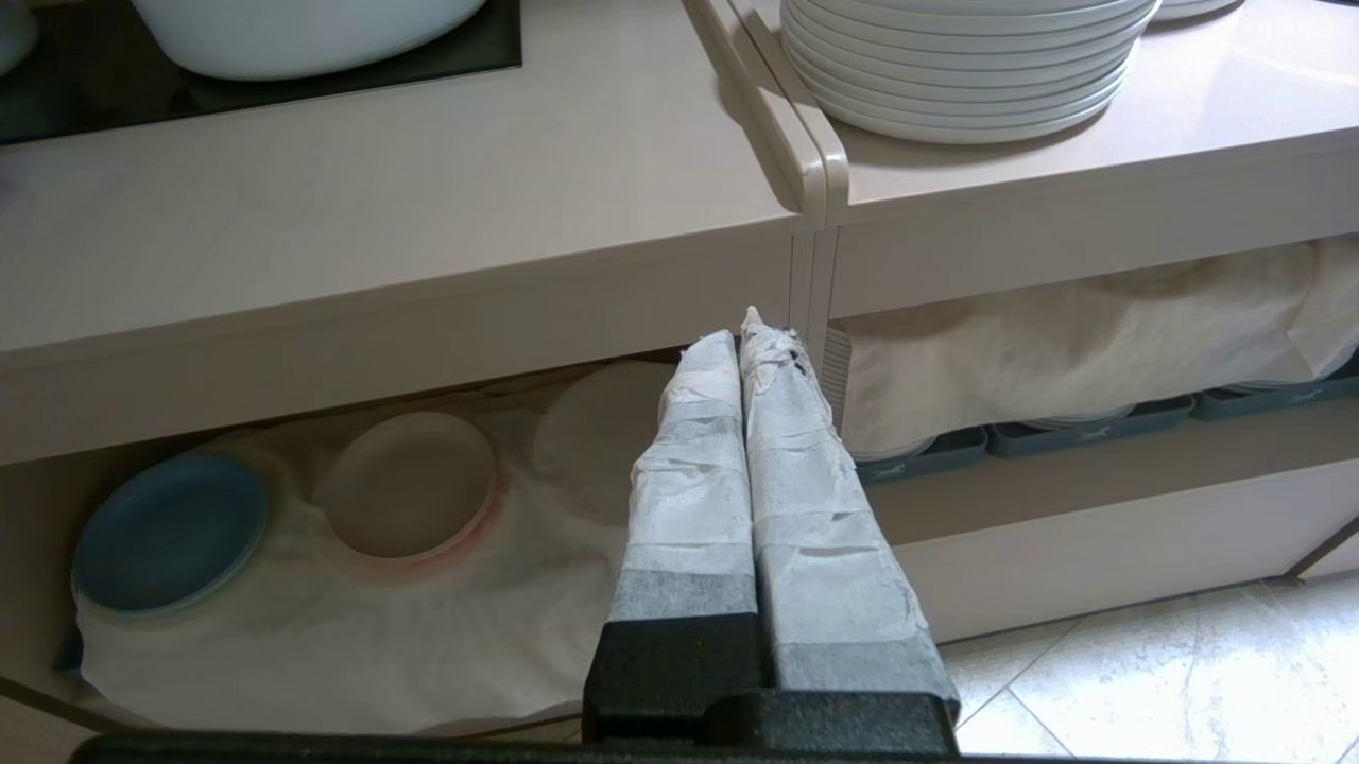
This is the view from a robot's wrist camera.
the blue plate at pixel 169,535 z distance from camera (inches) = 30.5
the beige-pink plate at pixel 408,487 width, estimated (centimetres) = 19.3
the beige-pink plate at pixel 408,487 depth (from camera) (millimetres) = 798
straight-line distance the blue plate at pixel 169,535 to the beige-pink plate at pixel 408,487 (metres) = 0.275
